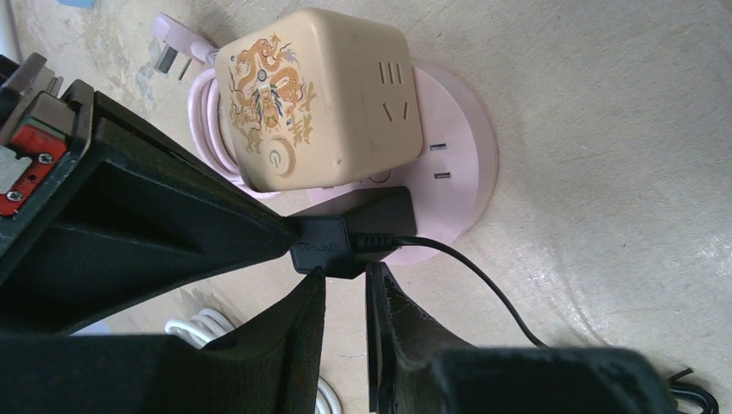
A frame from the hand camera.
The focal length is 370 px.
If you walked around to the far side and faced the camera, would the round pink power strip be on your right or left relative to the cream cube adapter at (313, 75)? Left.
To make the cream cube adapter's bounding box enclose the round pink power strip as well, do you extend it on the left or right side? Right.
